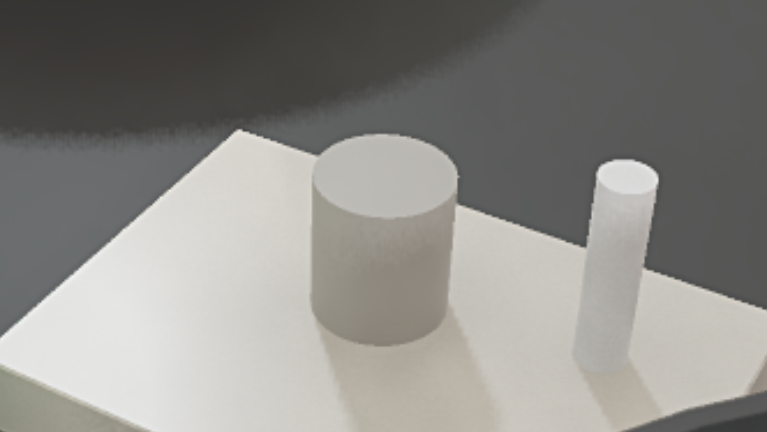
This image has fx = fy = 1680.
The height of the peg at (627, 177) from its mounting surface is 0.038 m.
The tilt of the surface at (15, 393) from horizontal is 90 degrees.
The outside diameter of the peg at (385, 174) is 0.025 m.
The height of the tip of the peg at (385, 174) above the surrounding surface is 0.028 m.
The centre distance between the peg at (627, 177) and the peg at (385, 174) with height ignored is 0.041 m.
